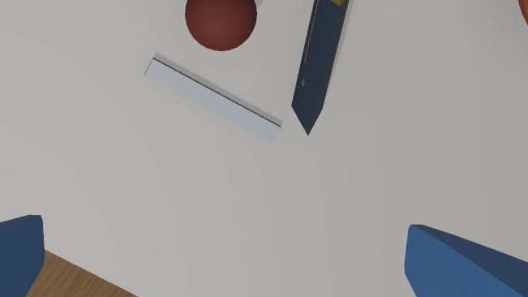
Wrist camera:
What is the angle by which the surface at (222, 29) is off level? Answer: 12°.
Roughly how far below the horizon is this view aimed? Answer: 64°.
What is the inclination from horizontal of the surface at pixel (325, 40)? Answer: 90°.
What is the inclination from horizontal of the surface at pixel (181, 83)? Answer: 0°.
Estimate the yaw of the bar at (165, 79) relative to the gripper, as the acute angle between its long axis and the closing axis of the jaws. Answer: 29°.
